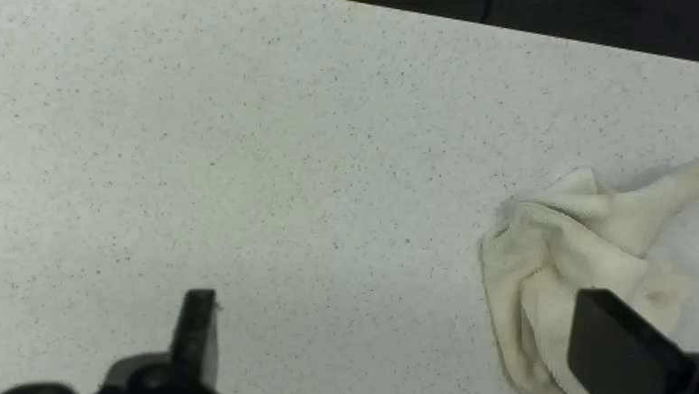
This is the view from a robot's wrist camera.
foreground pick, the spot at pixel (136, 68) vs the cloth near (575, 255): spot at pixel (136, 68)
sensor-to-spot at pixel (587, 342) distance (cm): 16
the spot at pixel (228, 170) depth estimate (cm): 43
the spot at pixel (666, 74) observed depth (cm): 47
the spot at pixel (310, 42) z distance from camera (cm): 42
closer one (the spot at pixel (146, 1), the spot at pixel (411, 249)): spot at pixel (146, 1)
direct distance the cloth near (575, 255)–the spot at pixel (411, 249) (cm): 12
